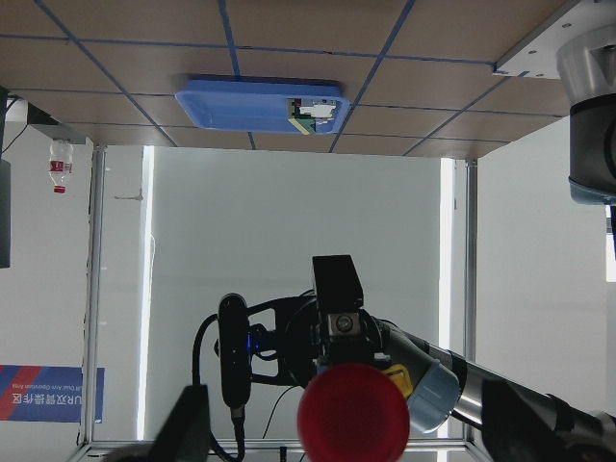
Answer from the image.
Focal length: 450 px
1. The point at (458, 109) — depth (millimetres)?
About 977 millimetres.
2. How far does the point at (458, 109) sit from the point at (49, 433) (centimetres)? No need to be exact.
About 248 centimetres.
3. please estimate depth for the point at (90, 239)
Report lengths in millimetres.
About 1311 millimetres.
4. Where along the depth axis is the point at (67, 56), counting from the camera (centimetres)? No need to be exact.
About 74 centimetres.
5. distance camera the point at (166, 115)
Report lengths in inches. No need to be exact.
About 42 inches.
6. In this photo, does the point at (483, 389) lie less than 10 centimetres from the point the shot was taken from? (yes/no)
No.
